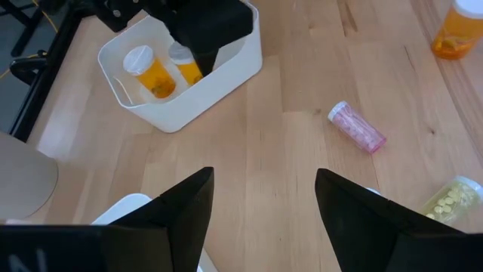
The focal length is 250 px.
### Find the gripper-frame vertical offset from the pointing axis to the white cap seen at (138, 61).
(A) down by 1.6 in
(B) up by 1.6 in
(B)

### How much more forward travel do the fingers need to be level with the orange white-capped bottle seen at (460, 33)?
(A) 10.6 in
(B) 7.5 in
(B)

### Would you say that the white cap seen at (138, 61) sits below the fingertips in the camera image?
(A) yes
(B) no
(B)

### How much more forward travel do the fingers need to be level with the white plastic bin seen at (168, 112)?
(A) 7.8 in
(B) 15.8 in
(A)

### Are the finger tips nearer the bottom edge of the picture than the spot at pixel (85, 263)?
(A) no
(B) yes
(A)

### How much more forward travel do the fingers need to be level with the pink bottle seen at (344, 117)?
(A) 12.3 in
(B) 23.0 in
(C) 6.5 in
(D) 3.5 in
(C)

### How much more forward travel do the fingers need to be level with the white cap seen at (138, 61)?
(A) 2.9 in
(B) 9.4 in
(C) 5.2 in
(B)

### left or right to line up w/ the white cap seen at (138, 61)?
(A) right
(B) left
(B)

